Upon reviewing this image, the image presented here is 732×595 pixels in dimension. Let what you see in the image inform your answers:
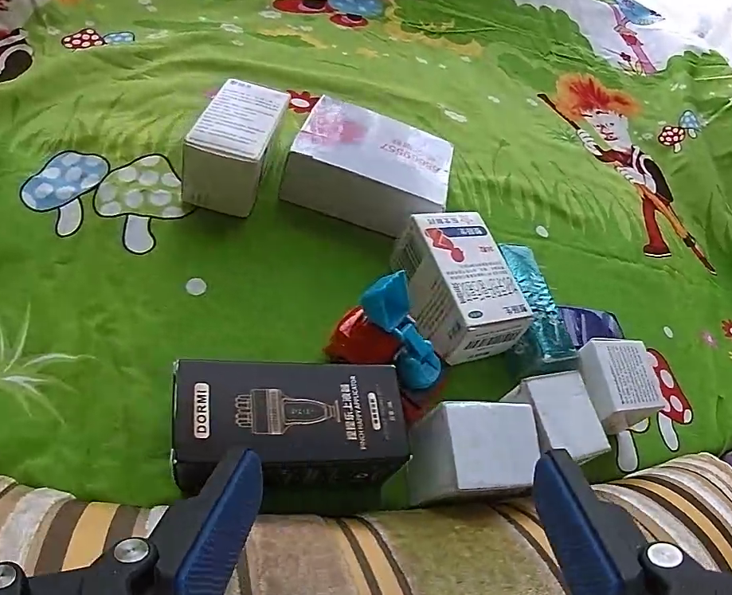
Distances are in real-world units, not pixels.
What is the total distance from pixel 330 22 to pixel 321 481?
416 millimetres

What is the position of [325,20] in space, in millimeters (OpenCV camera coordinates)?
(-42, -268, 422)

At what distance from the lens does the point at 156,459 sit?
17.4 centimetres

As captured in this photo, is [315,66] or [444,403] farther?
[315,66]

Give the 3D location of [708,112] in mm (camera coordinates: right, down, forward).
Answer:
(403, -229, 453)

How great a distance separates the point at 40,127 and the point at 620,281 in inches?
16.08

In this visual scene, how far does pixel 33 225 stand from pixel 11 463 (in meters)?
0.12

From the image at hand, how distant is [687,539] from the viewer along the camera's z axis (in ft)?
0.50

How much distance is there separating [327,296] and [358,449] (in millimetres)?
98

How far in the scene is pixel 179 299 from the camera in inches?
8.53

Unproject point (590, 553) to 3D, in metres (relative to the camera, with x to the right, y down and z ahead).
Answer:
(0.040, 0.046, 0.073)

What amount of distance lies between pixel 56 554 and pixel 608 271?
0.36 meters

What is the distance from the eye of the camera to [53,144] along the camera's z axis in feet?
0.79

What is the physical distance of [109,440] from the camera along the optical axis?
170 millimetres

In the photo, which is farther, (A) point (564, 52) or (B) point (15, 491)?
(A) point (564, 52)

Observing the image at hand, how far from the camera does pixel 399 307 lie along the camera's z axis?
0.20m

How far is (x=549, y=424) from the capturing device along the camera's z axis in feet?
0.60

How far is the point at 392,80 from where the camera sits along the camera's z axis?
0.39m

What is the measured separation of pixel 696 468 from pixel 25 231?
1.232 ft

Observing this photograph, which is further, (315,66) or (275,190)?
(315,66)

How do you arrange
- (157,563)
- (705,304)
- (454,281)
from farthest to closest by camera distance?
(705,304), (454,281), (157,563)

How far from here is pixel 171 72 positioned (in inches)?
12.27

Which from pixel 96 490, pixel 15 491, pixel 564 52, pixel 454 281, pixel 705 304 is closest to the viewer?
pixel 15 491
